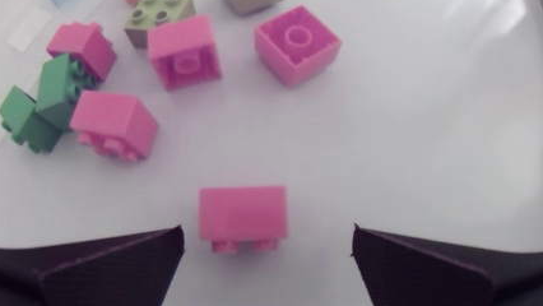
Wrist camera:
Q: Is the gap between the camera and the lone red brick located at (242, 212) smaller than 0.043 meters? Write 1 for yes and 0 for no.
A: 0
Q: Can you tell how far point (268, 0) is from the camera, in meters? Round it.
A: About 0.16 meters.
Q: distance camera point (107, 129)
Report lengths in meters. Round it.
A: About 0.11 meters.
Q: Depth-wise, point (66, 63) or point (434, 184): which comes first?
A: Point (66, 63).
Q: How much distance separates the camera from point (330, 93), in meters? Round it.
A: About 0.15 meters.
Q: Depth estimate for point (96, 19), please. Report lengths in meters. Round it.
A: About 0.16 meters.
